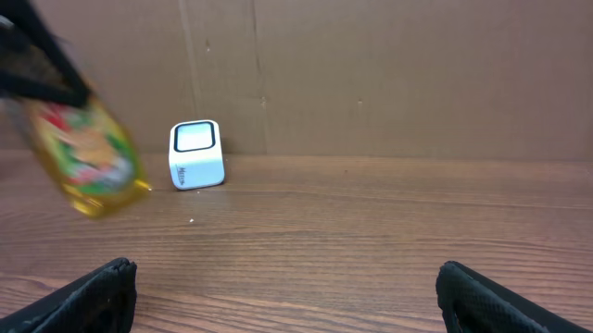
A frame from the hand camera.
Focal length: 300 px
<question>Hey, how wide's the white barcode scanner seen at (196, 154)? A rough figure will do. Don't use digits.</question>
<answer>Nine centimetres.</answer>
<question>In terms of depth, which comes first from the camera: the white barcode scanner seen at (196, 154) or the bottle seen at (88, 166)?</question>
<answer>The bottle.</answer>
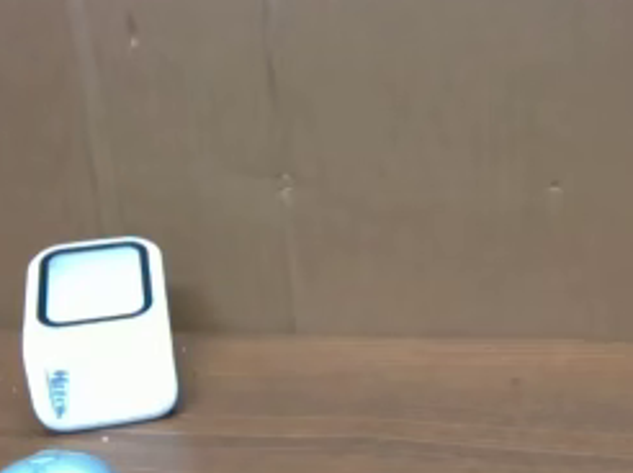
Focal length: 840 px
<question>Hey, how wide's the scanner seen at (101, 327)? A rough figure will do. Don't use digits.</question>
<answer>Nine centimetres.</answer>
